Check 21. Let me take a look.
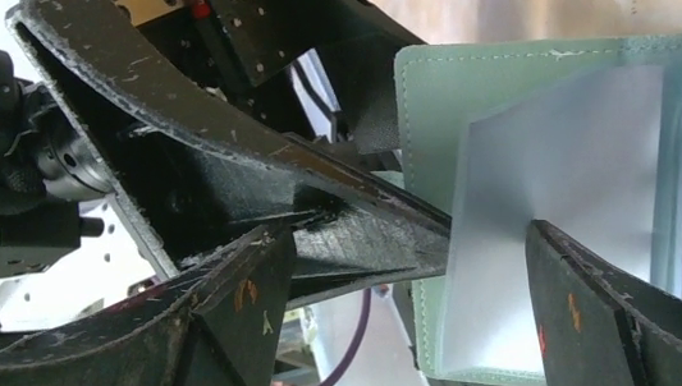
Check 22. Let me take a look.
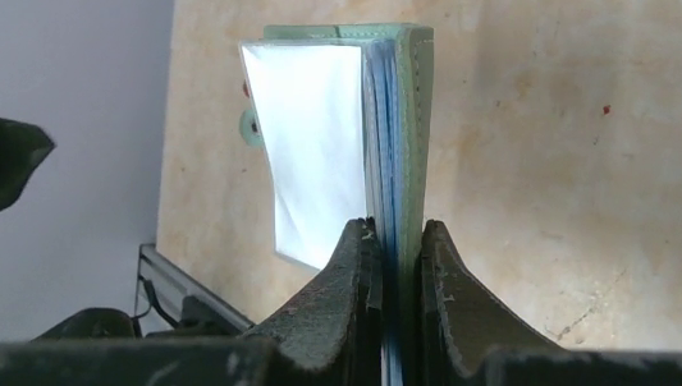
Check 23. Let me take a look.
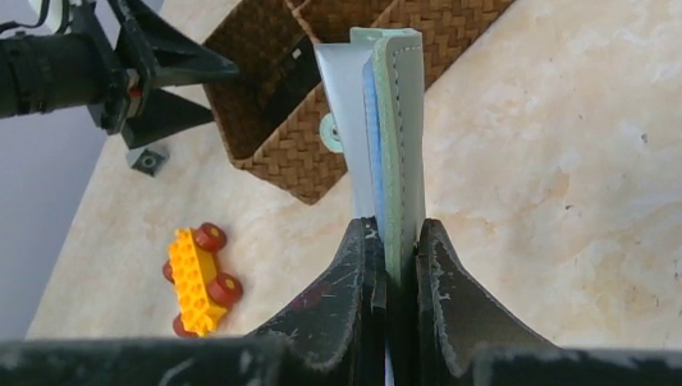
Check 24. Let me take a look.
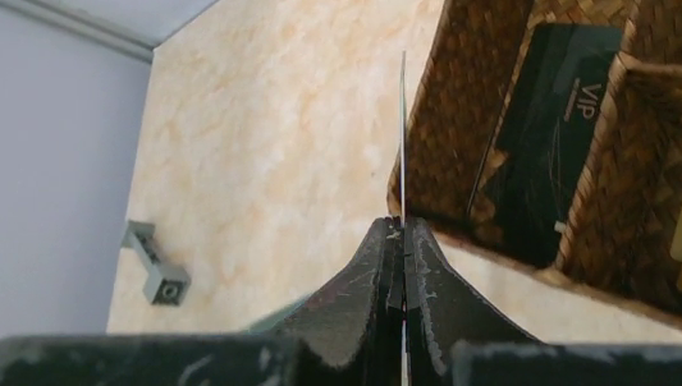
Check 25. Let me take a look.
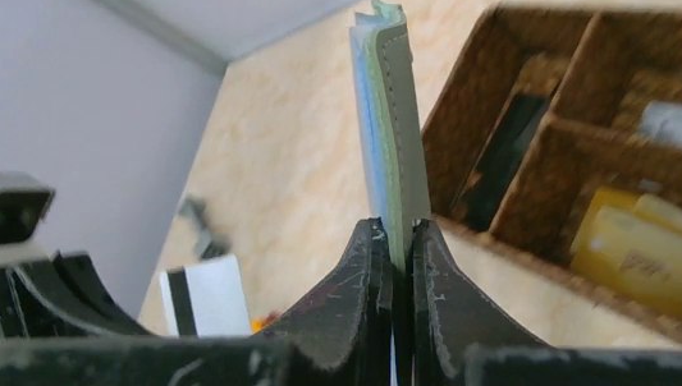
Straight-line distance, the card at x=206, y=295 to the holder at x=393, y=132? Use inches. 10.0 inches
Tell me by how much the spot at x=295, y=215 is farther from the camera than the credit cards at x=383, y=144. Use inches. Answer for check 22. 4.2 inches
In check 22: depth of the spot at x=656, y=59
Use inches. 8.1 inches
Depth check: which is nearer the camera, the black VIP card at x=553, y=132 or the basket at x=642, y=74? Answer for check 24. The basket
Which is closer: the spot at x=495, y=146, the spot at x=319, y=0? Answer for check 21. The spot at x=495, y=146
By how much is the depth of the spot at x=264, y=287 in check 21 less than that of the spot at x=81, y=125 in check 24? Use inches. 27.0 inches
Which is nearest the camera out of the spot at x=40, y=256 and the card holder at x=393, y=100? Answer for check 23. The card holder at x=393, y=100
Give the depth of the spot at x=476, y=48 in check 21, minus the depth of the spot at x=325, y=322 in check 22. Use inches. 1.9 inches
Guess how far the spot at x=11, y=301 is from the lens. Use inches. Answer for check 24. 28.5 inches
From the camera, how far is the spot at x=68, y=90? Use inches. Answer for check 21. 5.7 inches
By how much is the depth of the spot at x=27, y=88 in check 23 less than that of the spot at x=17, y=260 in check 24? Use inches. 12.8 inches
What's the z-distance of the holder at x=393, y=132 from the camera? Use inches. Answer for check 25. 4.3 inches
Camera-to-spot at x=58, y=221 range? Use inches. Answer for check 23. 32.7 inches
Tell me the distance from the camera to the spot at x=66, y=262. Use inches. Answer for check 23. 29.8 inches
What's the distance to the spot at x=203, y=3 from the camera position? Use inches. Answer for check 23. 31.1 inches
